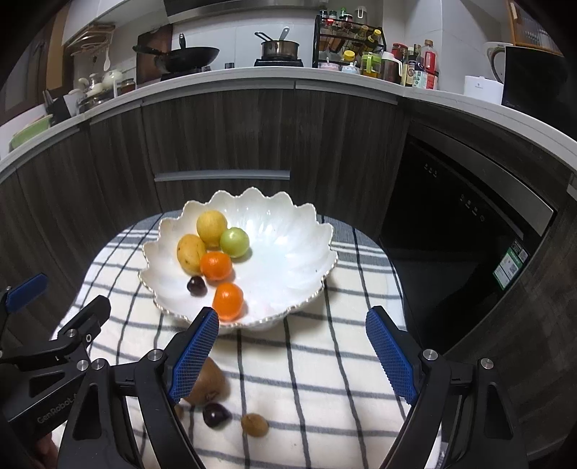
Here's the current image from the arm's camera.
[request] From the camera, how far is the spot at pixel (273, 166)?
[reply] 78.2 cm
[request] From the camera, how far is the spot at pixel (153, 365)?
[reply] 6.3 cm
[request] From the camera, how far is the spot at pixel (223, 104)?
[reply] 61.9 cm
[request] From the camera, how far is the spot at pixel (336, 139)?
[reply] 70.2 cm
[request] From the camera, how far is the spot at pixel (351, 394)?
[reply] 20.7 cm
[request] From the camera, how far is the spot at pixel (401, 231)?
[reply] 72.6 cm
